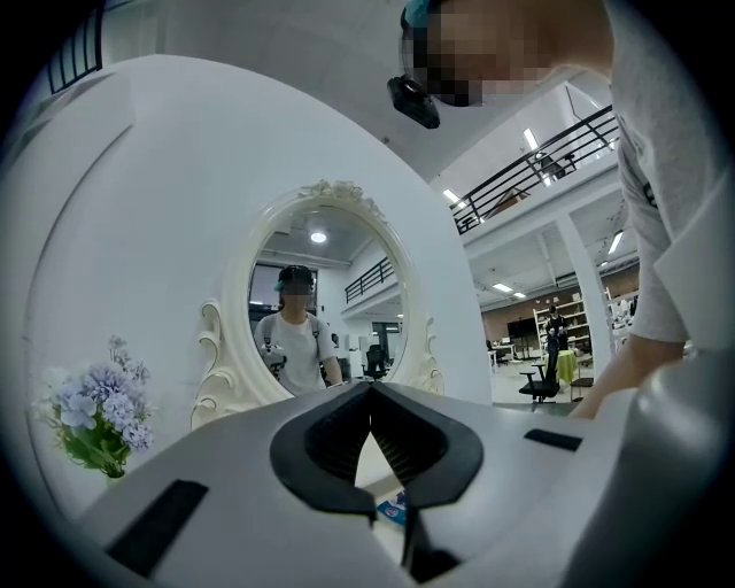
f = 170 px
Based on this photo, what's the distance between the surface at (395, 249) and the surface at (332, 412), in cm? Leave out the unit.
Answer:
57.8
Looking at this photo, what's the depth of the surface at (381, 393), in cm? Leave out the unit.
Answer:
8.7
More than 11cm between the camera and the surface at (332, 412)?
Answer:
No
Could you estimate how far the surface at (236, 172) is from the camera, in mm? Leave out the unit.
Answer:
336
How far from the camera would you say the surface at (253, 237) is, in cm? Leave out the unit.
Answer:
33.5
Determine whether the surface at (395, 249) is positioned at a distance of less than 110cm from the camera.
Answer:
Yes
